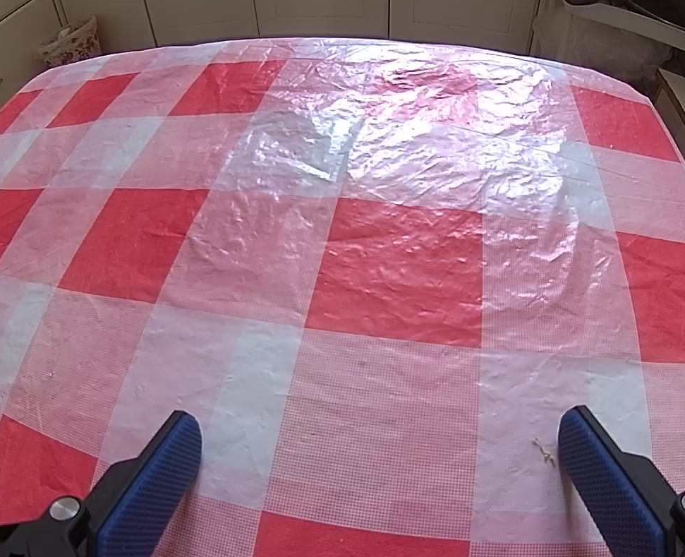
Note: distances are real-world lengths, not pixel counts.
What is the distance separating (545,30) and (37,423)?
105.5 cm

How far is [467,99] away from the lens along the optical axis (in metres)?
0.20

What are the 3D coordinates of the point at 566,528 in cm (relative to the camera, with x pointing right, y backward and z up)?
(5.7, -8.8, -6.5)

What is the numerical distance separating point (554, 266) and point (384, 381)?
2.84 inches

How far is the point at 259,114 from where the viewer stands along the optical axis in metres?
0.20

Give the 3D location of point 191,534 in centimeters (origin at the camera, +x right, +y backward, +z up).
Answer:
(-4.2, -9.7, -6.8)

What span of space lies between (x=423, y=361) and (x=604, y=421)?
57 millimetres

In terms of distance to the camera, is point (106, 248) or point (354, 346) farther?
point (106, 248)

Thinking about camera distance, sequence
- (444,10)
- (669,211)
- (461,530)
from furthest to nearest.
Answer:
(444,10) > (669,211) > (461,530)

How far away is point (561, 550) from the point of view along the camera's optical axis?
0.278 feet

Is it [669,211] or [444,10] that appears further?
[444,10]

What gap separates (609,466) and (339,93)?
0.654 ft

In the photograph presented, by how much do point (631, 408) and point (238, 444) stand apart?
11.5 cm

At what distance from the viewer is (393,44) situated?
24.2 centimetres

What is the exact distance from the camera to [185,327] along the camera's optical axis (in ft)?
0.44

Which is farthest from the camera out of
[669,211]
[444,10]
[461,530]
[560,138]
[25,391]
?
[444,10]

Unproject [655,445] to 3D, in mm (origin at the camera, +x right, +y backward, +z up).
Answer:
(91, -96, -49)

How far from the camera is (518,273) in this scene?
137 mm

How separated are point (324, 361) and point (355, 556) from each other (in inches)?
2.19

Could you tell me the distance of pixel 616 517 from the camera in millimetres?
67

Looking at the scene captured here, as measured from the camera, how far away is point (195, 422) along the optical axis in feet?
0.36

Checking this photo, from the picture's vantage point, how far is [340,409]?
0.379ft

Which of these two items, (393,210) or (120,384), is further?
(393,210)
